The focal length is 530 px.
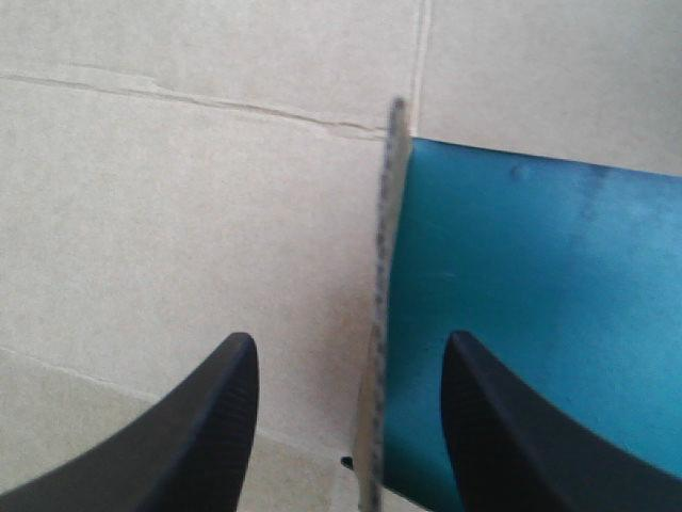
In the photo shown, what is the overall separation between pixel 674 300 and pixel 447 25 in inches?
3.89

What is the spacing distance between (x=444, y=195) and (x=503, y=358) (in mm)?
53

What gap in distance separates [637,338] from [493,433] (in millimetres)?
87

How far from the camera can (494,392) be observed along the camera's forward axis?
9.1 centimetres

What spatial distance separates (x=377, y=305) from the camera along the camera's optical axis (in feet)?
0.550

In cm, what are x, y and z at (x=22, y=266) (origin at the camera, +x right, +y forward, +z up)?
(-12.3, 20.7, -1.4)

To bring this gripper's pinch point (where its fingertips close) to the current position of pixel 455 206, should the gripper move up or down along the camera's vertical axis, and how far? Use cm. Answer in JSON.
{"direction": "up", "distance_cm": 4.0}

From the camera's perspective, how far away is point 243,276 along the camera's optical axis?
181 mm

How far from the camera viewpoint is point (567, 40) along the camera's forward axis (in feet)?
0.470

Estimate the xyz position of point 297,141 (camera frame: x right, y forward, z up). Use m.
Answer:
(-0.014, 0.169, 0.029)

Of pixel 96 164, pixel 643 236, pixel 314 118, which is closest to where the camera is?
pixel 643 236

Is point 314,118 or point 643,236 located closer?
point 643,236

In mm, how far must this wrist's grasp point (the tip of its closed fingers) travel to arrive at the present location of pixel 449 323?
53

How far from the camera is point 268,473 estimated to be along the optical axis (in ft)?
0.621

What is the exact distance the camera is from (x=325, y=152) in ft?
0.547

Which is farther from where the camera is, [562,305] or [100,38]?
[100,38]

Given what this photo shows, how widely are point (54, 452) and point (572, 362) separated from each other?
0.199 meters

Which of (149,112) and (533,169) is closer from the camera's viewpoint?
(533,169)

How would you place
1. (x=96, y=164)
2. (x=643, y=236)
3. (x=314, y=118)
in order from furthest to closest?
(x=96, y=164) → (x=314, y=118) → (x=643, y=236)

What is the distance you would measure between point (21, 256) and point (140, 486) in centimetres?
17.4

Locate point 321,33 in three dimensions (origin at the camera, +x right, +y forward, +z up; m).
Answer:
(-0.006, 0.161, 0.060)

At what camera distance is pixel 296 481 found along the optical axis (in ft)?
0.612

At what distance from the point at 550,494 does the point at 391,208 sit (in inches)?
4.20

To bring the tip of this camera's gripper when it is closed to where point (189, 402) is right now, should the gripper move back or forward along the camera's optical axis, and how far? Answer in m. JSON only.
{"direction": "back", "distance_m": 0.035}

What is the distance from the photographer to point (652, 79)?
0.139 meters

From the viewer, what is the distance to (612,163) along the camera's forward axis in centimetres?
14.5

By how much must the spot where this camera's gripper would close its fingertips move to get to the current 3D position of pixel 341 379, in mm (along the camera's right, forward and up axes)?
(-1, 55, -18)
